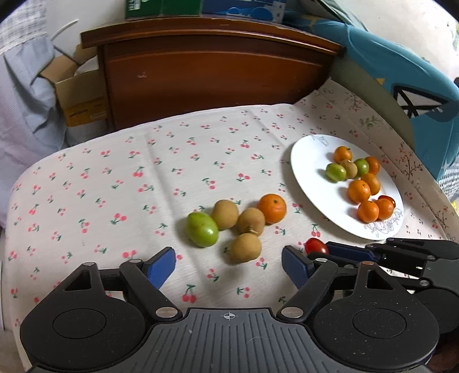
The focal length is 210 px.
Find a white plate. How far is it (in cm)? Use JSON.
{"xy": [313, 152], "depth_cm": 31.3}
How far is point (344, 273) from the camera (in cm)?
8.5
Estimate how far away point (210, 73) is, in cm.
33.1
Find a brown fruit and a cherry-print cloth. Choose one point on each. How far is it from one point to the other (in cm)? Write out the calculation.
Brown fruit: at (251, 222), depth ≈ 20.3 cm
Cherry-print cloth: at (114, 198), depth ≈ 21.8 cm
Offset across the image ≈ 15.3 cm
Depth offset = 21.8 - 20.3 = 1.5 cm
Straight-line distance = √(offset across the image² + depth offset²) = √(15.3² + 1.5²) = 15.4 cm
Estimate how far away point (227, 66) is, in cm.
32.6
